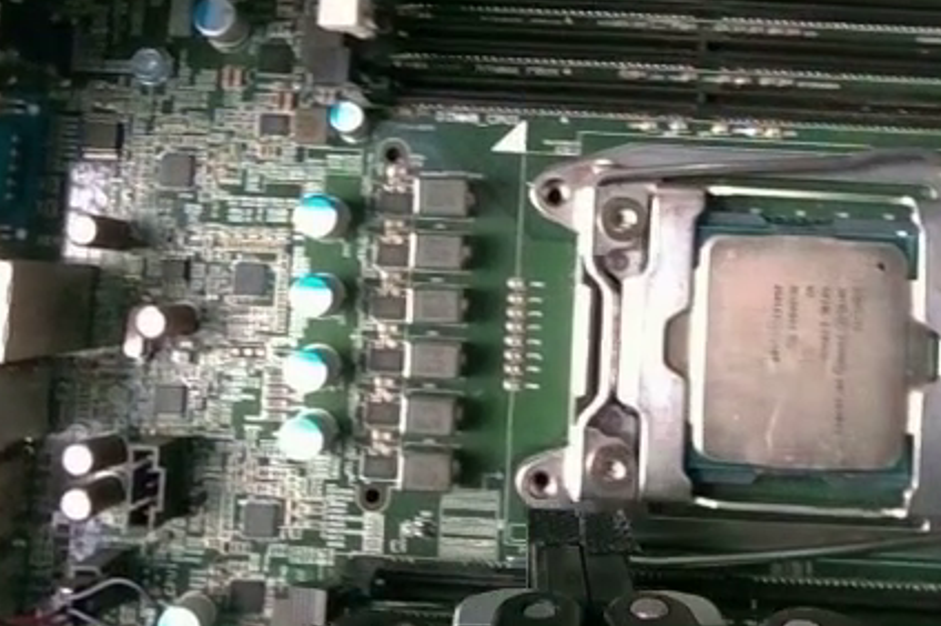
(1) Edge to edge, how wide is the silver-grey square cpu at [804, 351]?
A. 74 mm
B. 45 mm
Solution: B
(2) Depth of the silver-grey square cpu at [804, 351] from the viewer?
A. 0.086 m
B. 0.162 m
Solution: B
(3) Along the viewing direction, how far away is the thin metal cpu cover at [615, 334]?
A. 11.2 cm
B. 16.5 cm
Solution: B
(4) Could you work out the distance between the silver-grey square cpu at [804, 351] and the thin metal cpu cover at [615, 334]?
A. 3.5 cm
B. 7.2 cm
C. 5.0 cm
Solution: A
